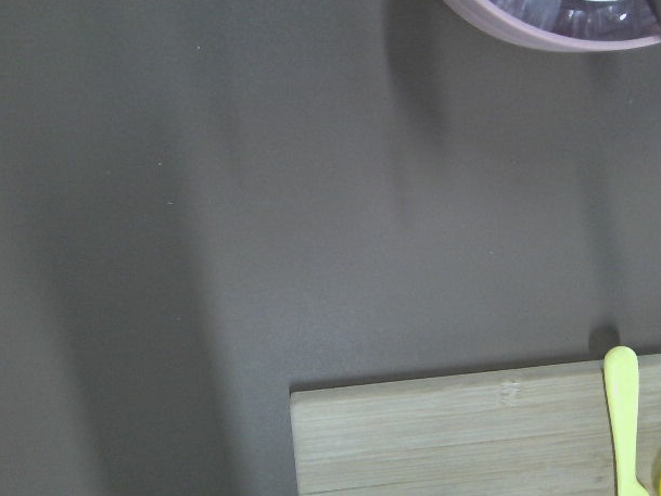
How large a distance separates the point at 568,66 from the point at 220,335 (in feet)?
0.93

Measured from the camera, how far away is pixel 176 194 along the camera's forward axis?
0.32 meters

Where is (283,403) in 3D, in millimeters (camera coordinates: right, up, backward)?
(-31, -104, -338)

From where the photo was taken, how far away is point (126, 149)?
0.31 m

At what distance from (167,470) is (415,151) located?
0.882ft

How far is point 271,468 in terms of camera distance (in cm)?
34.3

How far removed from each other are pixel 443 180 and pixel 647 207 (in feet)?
0.46

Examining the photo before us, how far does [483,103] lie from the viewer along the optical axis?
1.044 ft

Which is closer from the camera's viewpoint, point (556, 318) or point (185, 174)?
point (185, 174)

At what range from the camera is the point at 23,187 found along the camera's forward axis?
0.31 m

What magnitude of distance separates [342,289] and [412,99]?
0.13m

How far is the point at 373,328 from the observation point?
1.097ft

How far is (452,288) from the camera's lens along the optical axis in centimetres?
33.4

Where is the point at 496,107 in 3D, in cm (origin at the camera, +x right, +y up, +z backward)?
(10.6, 8.9, -31.9)

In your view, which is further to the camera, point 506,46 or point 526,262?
point 526,262

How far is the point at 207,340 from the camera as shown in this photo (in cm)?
32.9

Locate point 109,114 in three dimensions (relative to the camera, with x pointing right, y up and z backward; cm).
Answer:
(-13.6, 8.2, -30.7)

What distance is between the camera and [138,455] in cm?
33.7

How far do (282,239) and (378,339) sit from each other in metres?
0.09

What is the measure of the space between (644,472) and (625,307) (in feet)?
0.39
